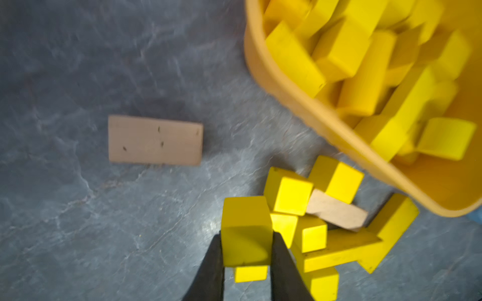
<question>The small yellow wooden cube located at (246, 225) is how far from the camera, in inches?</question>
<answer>3.0 in or so.</answer>
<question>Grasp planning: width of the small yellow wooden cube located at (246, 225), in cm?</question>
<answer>It's about 2.4 cm across.</answer>
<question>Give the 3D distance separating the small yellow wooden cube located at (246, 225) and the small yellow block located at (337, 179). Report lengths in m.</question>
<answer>Around 0.112 m, point to point.</answer>
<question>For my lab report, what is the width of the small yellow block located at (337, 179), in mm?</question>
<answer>About 30 mm across.</answer>
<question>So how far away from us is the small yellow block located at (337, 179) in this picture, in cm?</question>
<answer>The depth is 15.2 cm.</answer>
